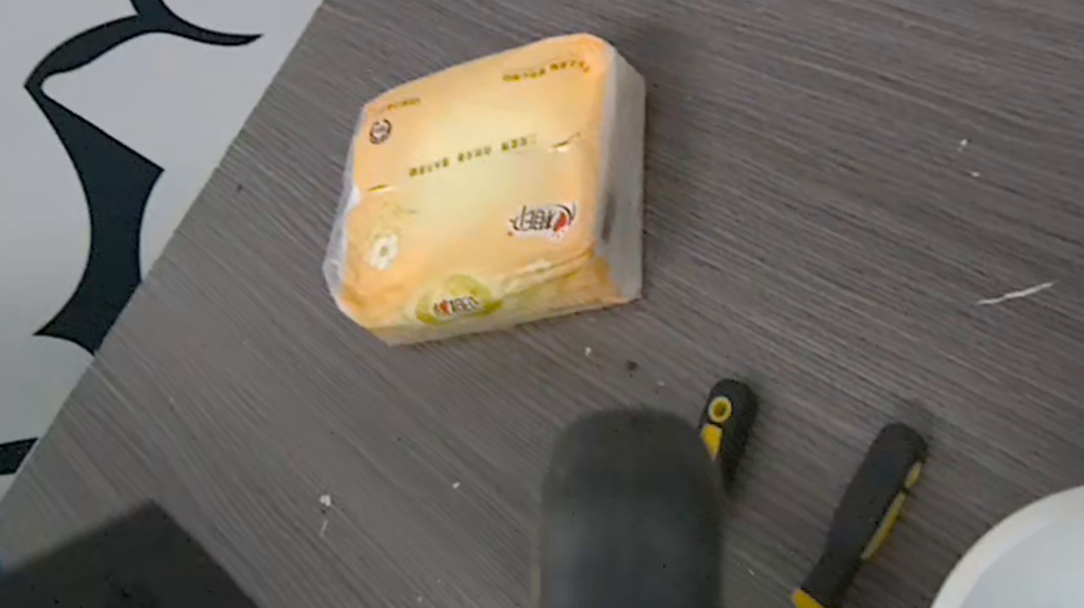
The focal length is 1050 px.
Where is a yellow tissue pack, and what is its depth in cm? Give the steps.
Location: (488, 205)
Opposite edges: (461, 66), (514, 324)
Size in pixels = √((514 - 461)² + (324 - 66)²) = 263 px
Physical size ≈ 11.0 cm
Depth = focal length · physical size / size in pixels = 1050 · 11.0 / 263 = 43.9 cm
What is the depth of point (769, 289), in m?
0.383
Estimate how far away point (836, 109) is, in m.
0.397
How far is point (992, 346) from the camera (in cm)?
33.3
